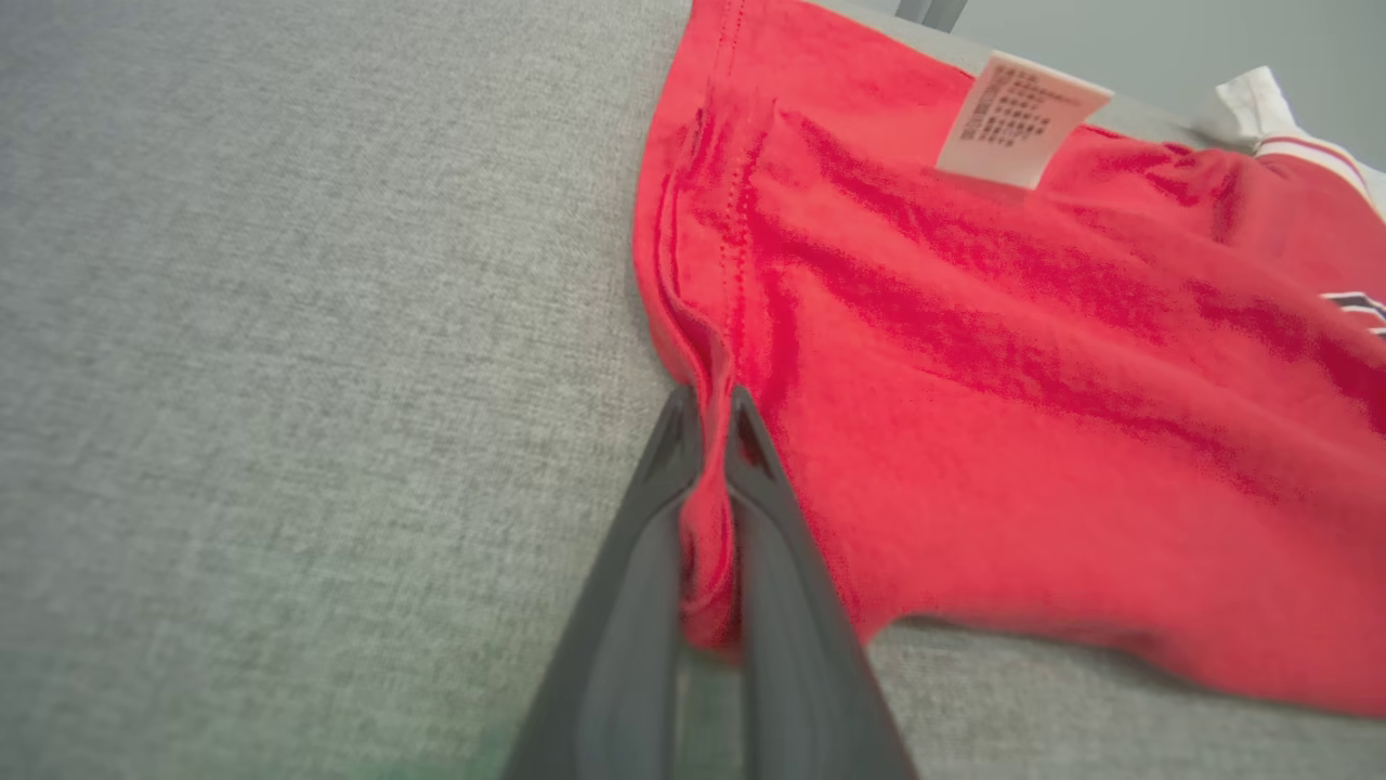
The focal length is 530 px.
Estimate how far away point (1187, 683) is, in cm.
9.3
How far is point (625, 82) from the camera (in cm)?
16.1
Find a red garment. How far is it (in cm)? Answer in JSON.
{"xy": [1066, 382], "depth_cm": 11.3}
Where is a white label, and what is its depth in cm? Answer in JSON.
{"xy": [1027, 104], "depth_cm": 13.0}
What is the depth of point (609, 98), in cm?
15.4
